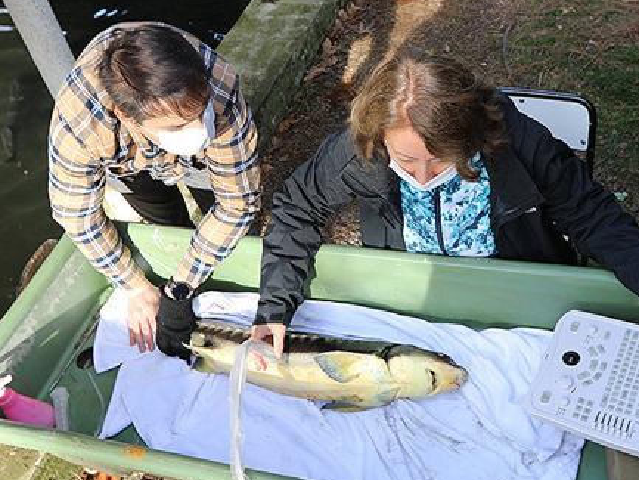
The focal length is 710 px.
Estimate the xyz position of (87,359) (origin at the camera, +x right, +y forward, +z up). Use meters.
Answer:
(-0.97, 2.89, -0.50)

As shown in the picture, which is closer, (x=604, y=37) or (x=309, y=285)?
(x=309, y=285)

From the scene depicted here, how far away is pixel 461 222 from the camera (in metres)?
2.47

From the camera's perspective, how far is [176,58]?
1834mm

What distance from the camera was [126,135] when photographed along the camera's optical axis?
2178mm

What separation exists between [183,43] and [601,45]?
10.1 ft

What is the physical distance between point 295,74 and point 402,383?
2.42m

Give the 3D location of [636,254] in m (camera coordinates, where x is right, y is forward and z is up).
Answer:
(0.96, 2.27, -0.05)

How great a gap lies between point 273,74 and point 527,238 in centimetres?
201

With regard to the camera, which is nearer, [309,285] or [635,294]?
[635,294]

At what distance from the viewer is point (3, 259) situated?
4247 mm

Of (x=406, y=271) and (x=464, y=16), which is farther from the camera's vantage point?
(x=464, y=16)

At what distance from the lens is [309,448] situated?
247 centimetres

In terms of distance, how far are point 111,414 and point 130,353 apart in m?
0.27

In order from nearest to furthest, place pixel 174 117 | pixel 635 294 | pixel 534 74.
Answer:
pixel 174 117
pixel 635 294
pixel 534 74

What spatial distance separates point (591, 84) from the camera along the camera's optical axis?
3.95m

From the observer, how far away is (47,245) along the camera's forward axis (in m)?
3.62

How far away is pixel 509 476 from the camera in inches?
92.3

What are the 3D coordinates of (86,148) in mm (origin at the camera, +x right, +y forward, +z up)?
(-707, 2102, 278)

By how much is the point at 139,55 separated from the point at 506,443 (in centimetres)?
169

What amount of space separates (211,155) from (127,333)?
3.30ft

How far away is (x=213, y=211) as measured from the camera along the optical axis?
8.16ft

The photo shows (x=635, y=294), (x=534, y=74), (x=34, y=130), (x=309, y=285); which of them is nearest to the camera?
(x=635, y=294)
